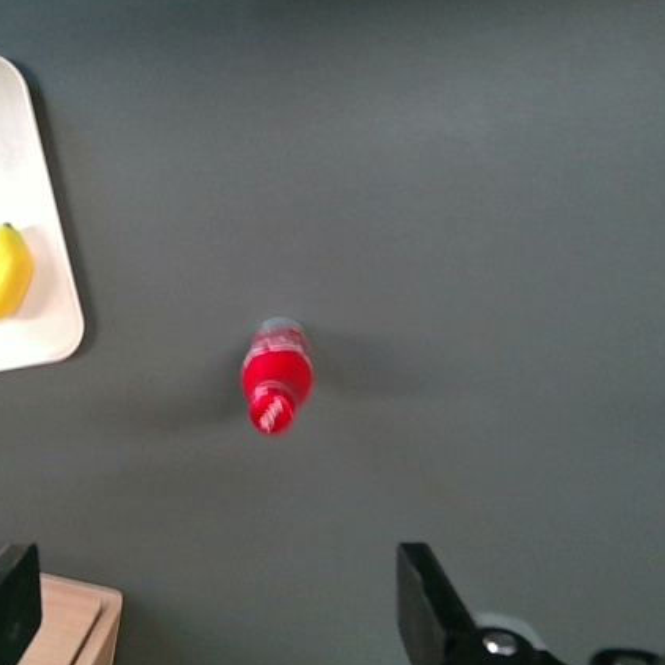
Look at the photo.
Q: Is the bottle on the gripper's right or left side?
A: right
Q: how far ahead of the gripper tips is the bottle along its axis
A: ~26.5cm
